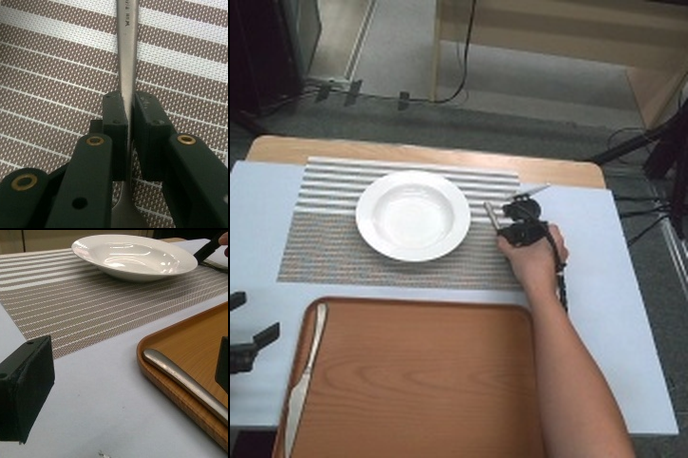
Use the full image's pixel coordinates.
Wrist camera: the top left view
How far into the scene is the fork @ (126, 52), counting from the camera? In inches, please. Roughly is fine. 4 in.
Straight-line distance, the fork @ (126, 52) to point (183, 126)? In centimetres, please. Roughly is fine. 5 cm.
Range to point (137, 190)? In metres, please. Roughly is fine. 0.10 m.
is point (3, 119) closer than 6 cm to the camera No.
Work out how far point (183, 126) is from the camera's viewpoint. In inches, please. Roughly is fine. 4 in.
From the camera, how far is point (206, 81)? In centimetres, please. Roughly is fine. 12 cm.
